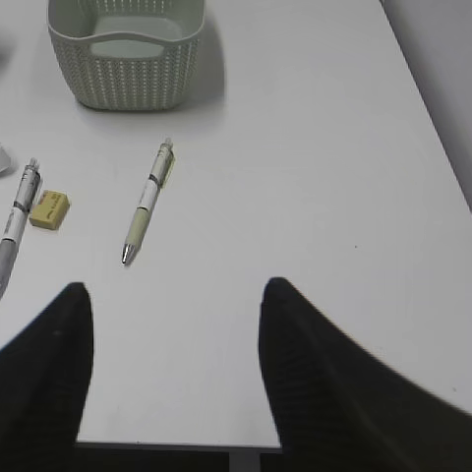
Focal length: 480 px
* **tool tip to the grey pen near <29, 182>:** 33.6 centimetres
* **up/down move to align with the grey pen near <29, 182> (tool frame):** down: 7.4 centimetres
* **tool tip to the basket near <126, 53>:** 38.7 centimetres
